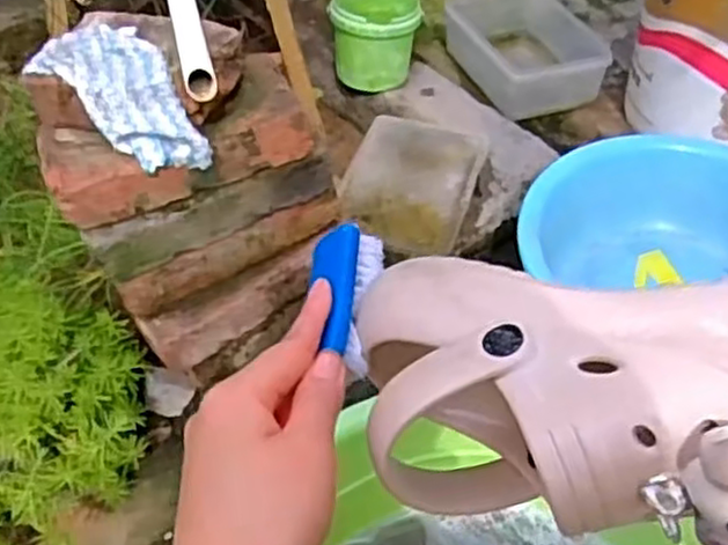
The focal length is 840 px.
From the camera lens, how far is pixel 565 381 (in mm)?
303

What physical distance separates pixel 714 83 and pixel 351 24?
499mm

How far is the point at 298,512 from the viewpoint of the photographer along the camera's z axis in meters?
0.302

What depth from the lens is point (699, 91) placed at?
112.9 centimetres

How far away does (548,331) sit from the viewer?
320 mm

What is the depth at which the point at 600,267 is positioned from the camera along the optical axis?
3.614 ft

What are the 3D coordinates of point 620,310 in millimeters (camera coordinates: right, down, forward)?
(95, 14, 311)

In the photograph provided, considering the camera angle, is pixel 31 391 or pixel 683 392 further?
pixel 31 391

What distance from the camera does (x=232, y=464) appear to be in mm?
308

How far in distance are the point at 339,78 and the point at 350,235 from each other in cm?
92.6

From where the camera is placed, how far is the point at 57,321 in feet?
2.509

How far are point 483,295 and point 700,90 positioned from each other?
3.019 ft

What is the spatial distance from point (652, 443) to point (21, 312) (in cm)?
60.9

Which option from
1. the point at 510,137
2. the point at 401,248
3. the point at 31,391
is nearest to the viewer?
the point at 31,391

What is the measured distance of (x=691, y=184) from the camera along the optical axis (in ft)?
3.427

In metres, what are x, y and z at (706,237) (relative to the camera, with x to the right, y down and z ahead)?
(0.434, -0.044, 1.054)

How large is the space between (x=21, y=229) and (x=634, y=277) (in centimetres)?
78.0

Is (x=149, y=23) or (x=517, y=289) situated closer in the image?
(x=517, y=289)

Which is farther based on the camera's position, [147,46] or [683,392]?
[147,46]

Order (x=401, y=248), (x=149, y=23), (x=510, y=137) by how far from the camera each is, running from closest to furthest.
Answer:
(x=149, y=23)
(x=401, y=248)
(x=510, y=137)

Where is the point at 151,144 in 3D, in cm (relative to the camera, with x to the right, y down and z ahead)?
(-18.3, -11.0, 71.3)

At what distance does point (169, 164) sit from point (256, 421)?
446 mm

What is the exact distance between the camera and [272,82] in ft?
2.552
